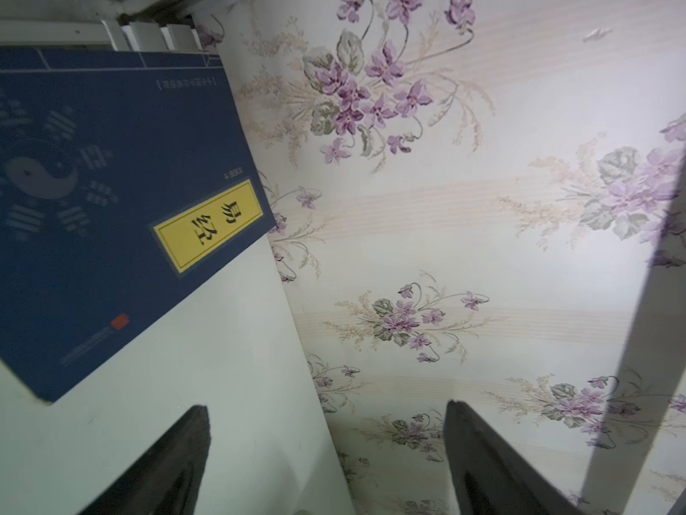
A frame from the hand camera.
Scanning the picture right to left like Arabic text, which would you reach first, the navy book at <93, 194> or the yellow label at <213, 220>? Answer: The yellow label
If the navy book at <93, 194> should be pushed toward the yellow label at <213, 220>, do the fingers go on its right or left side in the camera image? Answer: Left
